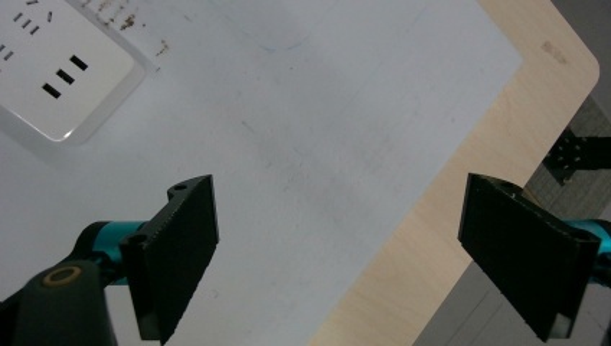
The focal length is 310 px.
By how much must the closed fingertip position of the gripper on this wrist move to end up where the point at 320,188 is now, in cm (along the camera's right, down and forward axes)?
(0.6, 0.8, 19.1)

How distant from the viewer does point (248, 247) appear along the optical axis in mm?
291

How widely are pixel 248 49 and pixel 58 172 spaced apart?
189 mm

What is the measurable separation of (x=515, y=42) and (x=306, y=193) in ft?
1.006

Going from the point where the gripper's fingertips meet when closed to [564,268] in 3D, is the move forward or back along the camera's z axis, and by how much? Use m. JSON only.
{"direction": "back", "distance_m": 0.047}

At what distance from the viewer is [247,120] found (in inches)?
11.23

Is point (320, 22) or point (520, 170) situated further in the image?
point (520, 170)

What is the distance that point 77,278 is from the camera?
2.16 inches

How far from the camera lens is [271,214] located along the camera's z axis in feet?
0.964

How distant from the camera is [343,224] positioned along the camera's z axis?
0.310 meters

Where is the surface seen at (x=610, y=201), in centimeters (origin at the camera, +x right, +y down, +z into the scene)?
(121.2, 11.4, 123.8)

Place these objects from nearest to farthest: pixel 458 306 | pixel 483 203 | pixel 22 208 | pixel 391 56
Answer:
pixel 483 203 → pixel 22 208 → pixel 391 56 → pixel 458 306

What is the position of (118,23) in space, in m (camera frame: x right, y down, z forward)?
(-0.155, -0.124, 0.259)

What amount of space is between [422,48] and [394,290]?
25.8cm

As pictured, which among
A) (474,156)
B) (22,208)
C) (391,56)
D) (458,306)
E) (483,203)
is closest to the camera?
(483,203)

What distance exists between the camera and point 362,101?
30.9cm

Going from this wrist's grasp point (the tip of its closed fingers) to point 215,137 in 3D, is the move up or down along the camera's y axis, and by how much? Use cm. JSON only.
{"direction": "up", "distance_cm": 3.8}

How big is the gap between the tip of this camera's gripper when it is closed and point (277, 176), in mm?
184

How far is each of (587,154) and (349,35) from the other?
1.154 meters

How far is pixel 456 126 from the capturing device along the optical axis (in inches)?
13.15

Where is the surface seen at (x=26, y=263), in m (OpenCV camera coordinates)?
(-0.225, 0.073, 0.251)

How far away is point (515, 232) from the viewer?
0.079 m

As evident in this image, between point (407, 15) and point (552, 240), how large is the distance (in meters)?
0.307

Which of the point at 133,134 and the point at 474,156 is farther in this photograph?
the point at 474,156

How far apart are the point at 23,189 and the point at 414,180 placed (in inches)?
13.67

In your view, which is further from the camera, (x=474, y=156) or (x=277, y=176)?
(x=474, y=156)

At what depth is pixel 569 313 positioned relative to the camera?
67 mm
